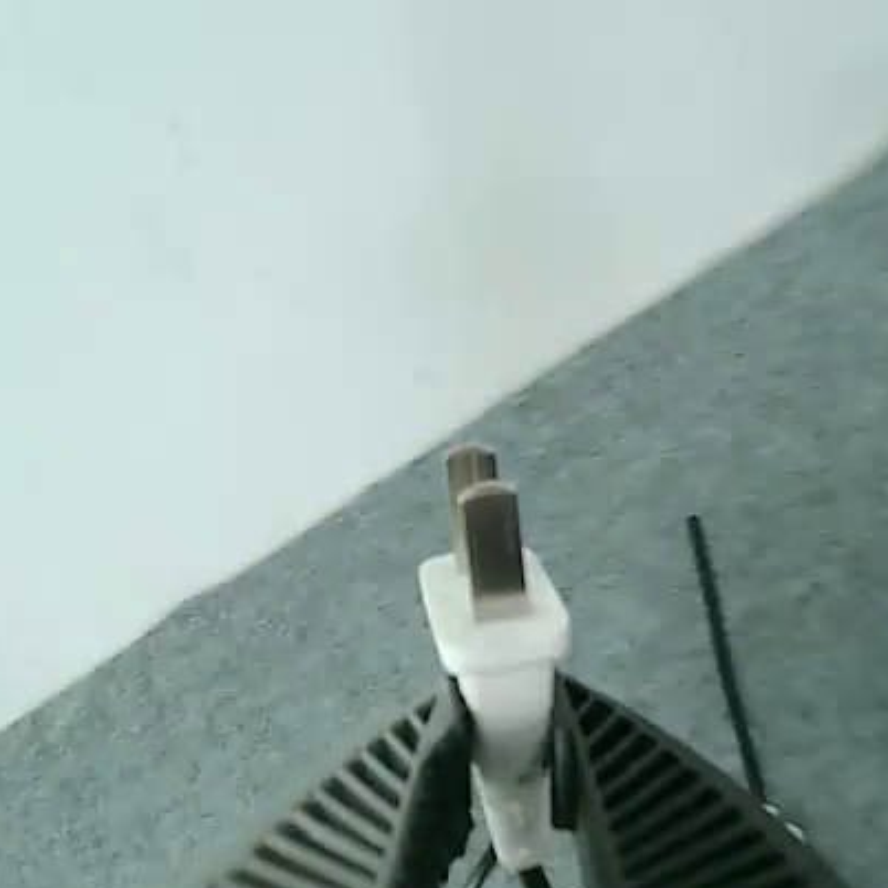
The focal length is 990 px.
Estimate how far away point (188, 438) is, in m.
0.42
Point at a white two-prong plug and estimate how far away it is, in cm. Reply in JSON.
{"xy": [498, 617], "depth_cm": 11.4}
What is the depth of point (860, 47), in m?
0.43
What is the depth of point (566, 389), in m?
0.49
